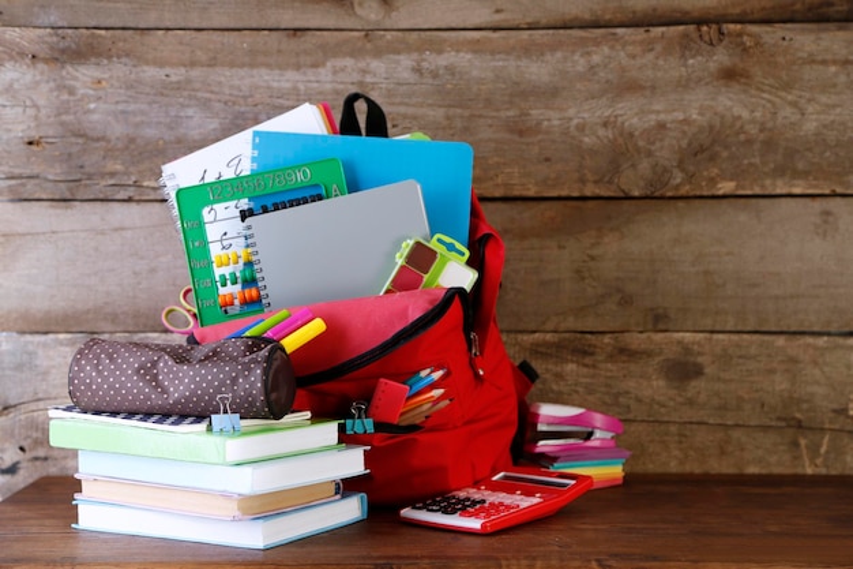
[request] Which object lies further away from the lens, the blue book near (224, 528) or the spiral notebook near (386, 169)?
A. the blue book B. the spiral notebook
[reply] B
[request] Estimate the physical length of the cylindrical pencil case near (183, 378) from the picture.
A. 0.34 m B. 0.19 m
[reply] B
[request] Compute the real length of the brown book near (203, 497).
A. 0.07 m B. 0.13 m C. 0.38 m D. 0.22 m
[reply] D
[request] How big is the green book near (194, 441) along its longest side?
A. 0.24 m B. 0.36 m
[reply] A
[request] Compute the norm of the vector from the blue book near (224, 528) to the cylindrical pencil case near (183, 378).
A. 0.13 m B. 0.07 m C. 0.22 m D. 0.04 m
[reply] A
